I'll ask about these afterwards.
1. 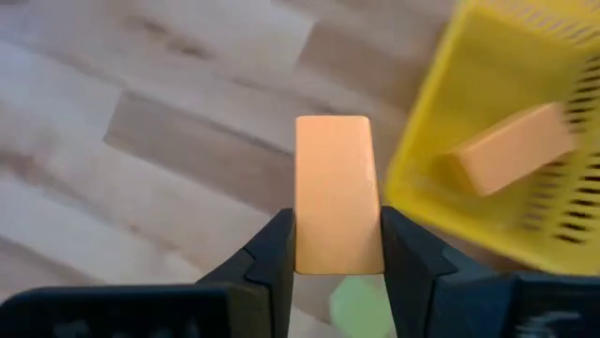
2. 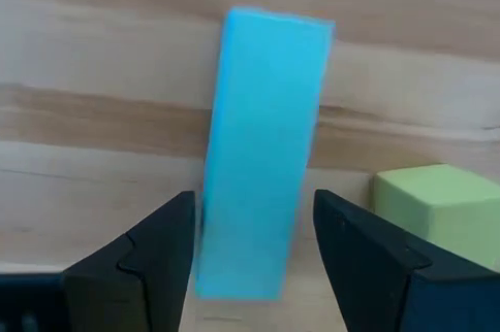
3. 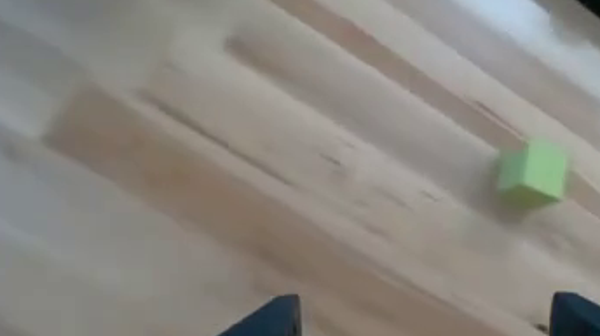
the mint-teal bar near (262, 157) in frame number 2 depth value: 10.0 cm
